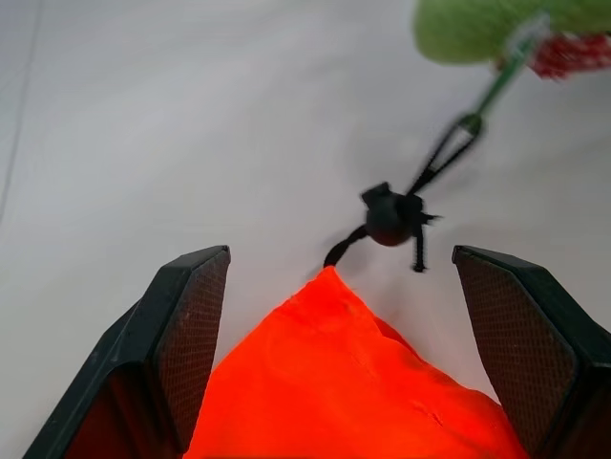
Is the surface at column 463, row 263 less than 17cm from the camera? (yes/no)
Yes

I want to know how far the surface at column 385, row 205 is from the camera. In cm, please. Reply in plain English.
The distance from the camera to the surface at column 385, row 205 is 12cm.

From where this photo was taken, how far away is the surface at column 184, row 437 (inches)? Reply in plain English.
From the viewpoint of this photo, the surface at column 184, row 437 is 3in away.

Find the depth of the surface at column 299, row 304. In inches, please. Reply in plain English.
Relative to the camera, the surface at column 299, row 304 sits at a depth of 5in.

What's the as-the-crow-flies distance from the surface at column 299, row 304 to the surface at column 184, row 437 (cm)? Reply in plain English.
As the crow flies, the surface at column 299, row 304 to the surface at column 184, row 437 is 7cm.

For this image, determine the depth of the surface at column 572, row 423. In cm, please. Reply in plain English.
The surface at column 572, row 423 is at a depth of 6cm.

